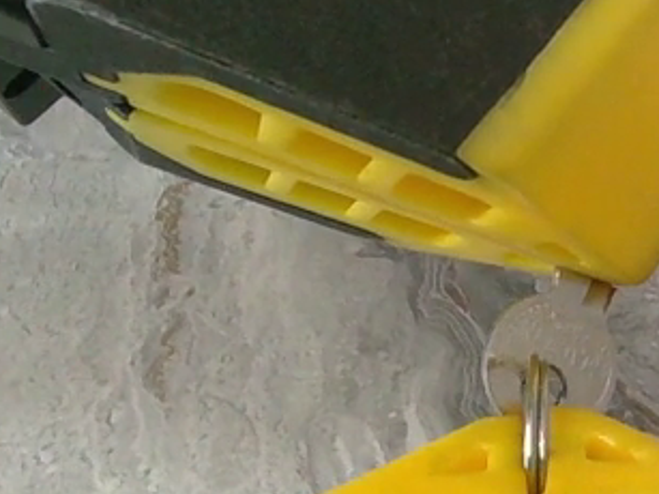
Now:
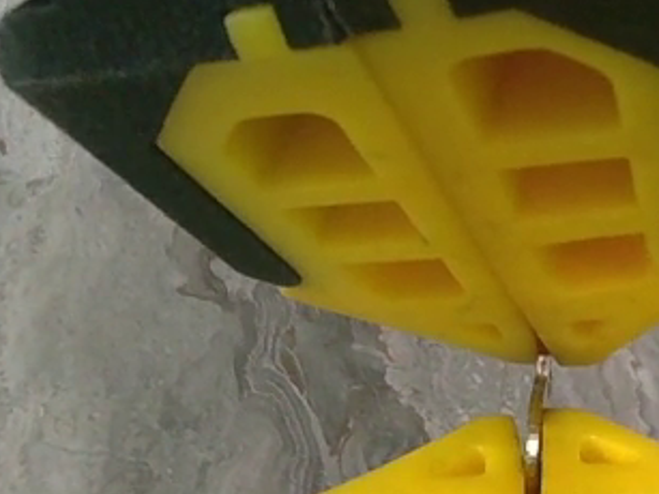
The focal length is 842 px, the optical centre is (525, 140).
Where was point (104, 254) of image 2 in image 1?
[298, 241]
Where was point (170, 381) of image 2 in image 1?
[361, 321]
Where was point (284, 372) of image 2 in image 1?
[449, 299]
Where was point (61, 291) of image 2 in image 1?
[272, 273]
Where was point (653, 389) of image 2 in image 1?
out of view
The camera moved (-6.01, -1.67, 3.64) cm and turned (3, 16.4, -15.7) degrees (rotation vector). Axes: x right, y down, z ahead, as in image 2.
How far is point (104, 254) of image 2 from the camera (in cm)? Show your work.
In image 1: (298, 241)
Lens distortion: small
Corrected for the turn = (298, 241) rotated by (-3, -16.4, 15.7) degrees = (-20, 192)
Disparity in x = -20 - 104 = -124 px
Pixels from centre = -20 - 525 = -545 px
Depth = (focal length * move right - pixels from centre * move ahead) / disparity = (842 * (-6.01) - (-545) * 3.64) / (-124) = (-5060.42 - (-1983.8)) / (-124) = -3076.62 / (-124) = 24.8 cm
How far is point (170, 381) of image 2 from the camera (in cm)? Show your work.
In image 1: (361, 321)
Lens distortion: small
Corrected for the turn = (361, 321) rotated by (-3, -16.4, 15.7) degrees = (30, 297)
Disparity in x = 30 - 170 = -140 px
Pixels from centre = 30 - 525 = -495 px
Depth = (focal length * move right - pixels from centre * move ahead) / disparity = (842 * (-6.01) - (-495) * 3.64) / (-140) = (-5060.42 - (-1801.8)) / (-140) = -3258.62 / (-140) = 23.3 cm
